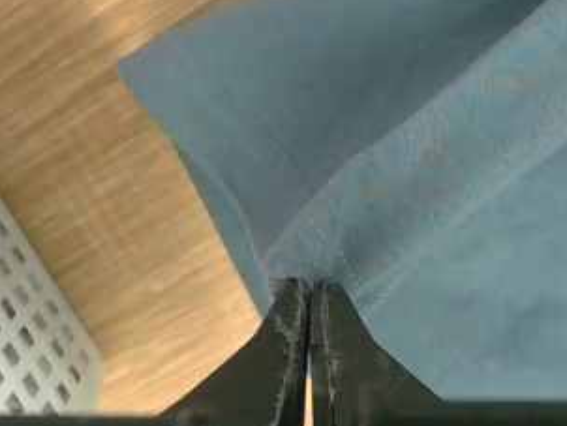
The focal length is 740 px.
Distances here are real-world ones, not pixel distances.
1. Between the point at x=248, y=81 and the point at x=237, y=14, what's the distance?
2.4 centimetres
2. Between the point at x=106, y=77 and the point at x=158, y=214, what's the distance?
5.0 centimetres
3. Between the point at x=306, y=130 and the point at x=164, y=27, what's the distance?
6.6 centimetres
